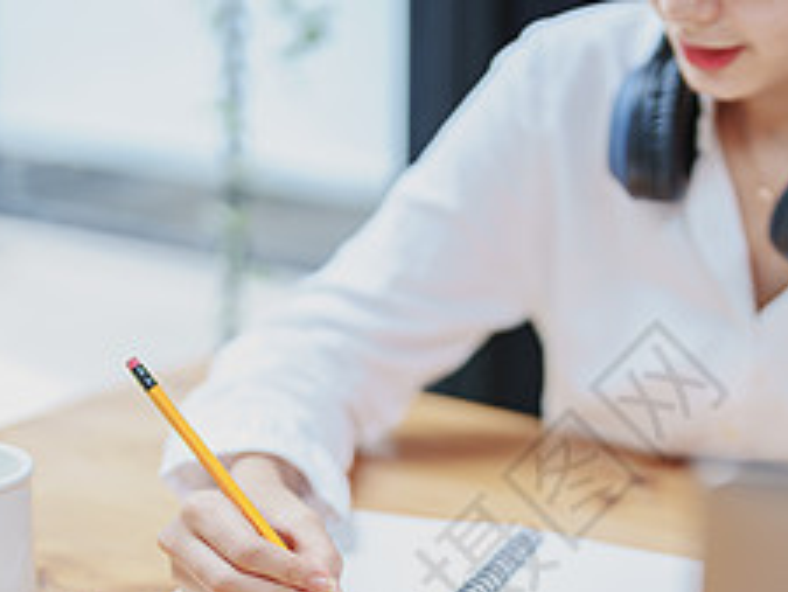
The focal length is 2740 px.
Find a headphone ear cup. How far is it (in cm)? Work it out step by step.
Pixel: (653, 131)
Edges: (649, 197), (663, 43)
Size in pixels = √((663 - 649)² + (197 - 43)²) = 155 px
Physical size ≈ 8.6 cm
Depth = focal length × physical size / size in pixels = 2740 × 8.6 / 155 = 152.0 cm
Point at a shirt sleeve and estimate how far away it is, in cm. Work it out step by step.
Pixel: (390, 299)
Edges: (187, 488), (537, 50)
Size in pixels = √((537 - 187)² + (488 - 50)²) = 561 px
Physical size ≈ 32.6 cm
Depth = focal length × physical size / size in pixels = 2740 × 32.6 / 561 = 159.2 cm
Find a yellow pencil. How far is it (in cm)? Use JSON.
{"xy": [232, 488], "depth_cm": 130.0}
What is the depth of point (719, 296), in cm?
158.2
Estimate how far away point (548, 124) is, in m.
1.605
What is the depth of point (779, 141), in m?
1.565
